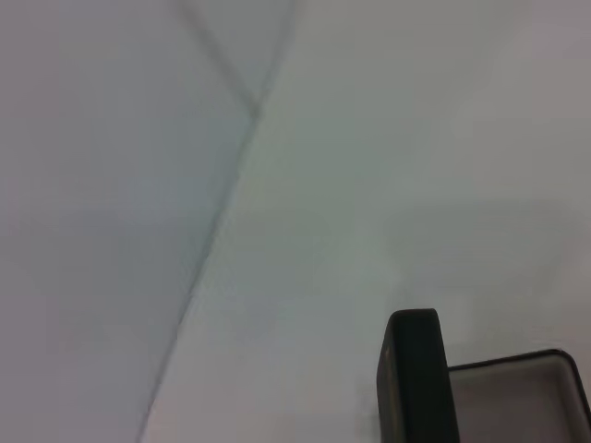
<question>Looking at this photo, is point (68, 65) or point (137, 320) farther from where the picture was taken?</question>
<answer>My answer is point (137, 320).</answer>
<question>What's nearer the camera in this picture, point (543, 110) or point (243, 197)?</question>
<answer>Point (543, 110) is in front.</answer>
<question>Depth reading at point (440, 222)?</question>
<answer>Somewhere near 33.5 centimetres.</answer>
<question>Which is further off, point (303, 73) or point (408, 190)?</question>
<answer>Point (303, 73) is deeper.</answer>
